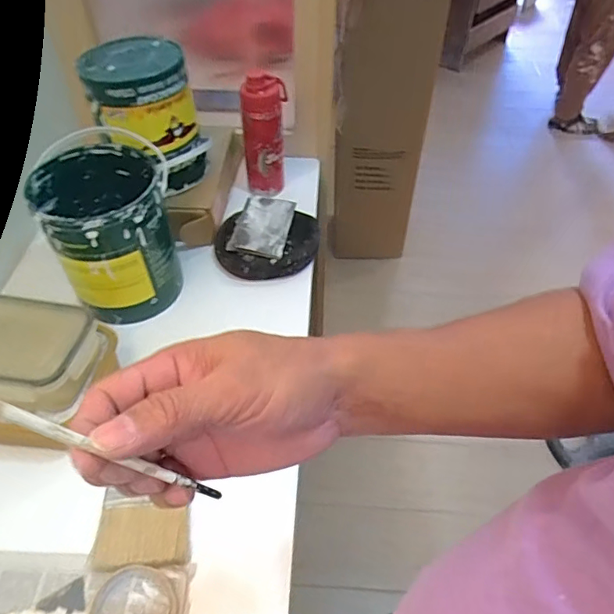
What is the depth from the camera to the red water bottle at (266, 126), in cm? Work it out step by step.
Opposite edges: (264, 72), (264, 196)
Physical size across the view ≈ 22.5 cm
Size in the image = 196 - 72 = 124 px
Focal length ≈ 510 px
Distance from the camera = focal length * physical size / size in the image = 510 * 22.5 / 124 = 92.5 cm
